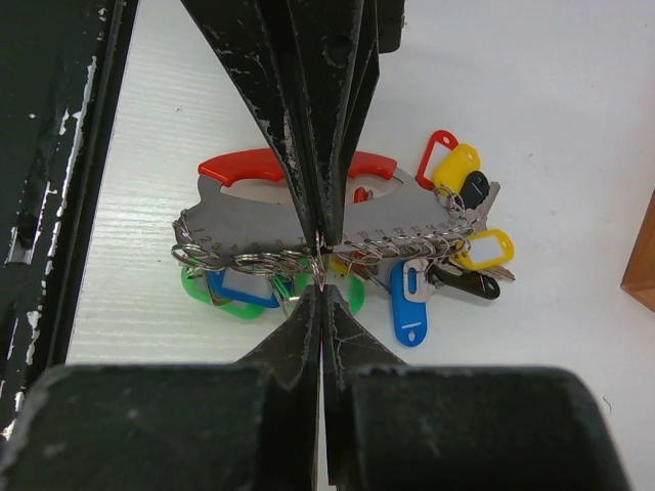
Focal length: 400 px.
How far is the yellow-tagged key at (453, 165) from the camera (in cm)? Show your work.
Actual span: about 1.7 cm
Edges: (445, 158), (466, 177)
Span in the image = sqrt((466 - 445)^2 + (177 - 158)^2) = 28 px
Depth = focal length * actual span / span in the image = 400 * 1.7 / 28 = 24.3 cm
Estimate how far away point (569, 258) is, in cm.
25.6
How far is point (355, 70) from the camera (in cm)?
13.2
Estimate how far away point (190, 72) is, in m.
0.235
